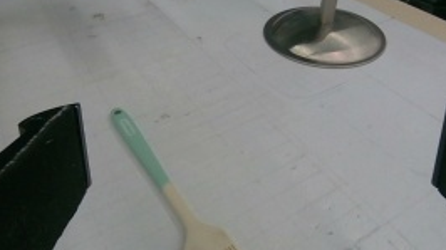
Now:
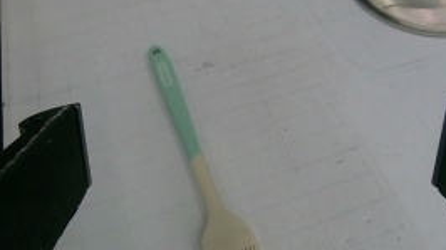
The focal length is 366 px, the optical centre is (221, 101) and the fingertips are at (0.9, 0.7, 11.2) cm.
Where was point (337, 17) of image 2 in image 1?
[266, 66]
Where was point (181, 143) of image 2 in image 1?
[151, 178]
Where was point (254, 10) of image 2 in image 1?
[197, 72]
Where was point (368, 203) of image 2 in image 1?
[325, 194]
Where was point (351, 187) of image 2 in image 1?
[307, 184]
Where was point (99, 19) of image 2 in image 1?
[62, 97]
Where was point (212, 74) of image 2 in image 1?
[169, 123]
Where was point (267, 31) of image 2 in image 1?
[211, 84]
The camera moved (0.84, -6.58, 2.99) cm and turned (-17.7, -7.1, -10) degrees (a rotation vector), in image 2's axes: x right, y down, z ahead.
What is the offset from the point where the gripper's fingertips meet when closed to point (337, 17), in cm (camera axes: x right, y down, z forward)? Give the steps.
Same point in image 1: (266, 66)
Lens distortion: small
Without the rotation = (266, 66) rotated by (17.7, 7.1, 10) degrees = (335, -44)
Parallax in y = -44 − 17 = -61 px
Pixels from centre = -44 − 101 = -145 px
Depth = (focal length × move down − pixels from centre × move ahead) ÷ parallax = (366 × (-6.58) − (-145) × 2.99) ÷ (-61) = (-2408.28 − (-433.55)) ÷ (-61) = -1974.73 ÷ (-61) = 32.4 cm
Right of the camera = (x − centre x) × depth ÷ focal length = (337 − 221) × 32.4 ÷ 366 = 10.3 cm
Down from the camera = (y − centre y) × depth ÷ focal length = (17 − 101) × 32.4 ÷ 366 = -7.4 cm
Offset = (right, down, depth) − fingertips = (10.3, -7.4, 32.4) − (0.9, 0.7, 11.2) = (9.4, -8.1, 21.2) cm
Would closing now pinch that exact spot? no
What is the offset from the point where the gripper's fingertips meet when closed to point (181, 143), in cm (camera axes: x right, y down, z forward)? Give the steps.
Same point in image 1: (151, 178)
Lens distortion: small
Without the rotation = (151, 178) rotated by (17.7, 7.1, 10) degrees = (196, 55)
Parallax in y = 55 − 143 = -88 px
Pixels from centre = 55 − 101 = -46 px
Depth = (focal length × move down − pixels from centre × move ahead) ÷ parallax = (366 × (-6.58) − (-46) × 2.99) ÷ (-88) = (-2408.28 − (-137.54)) ÷ (-88) = -2270.74 ÷ (-88) = 25.8 cm
Right of the camera = (x − centre x) × depth ÷ focal length = (181 − 221) × 25.8 ÷ 366 = -2.8 cm
Down from the camera = (y − centre y) × depth ÷ focal length = (143 − 101) × 25.8 ÷ 366 = 3.0 cm
Offset = (right, down, depth) − fingertips = (-2.8, 3.0, 25.8) − (0.9, 0.7, 11.2) = (-3.7, 2.3, 14.6) cm
Would closing now pinch that exact spot? no
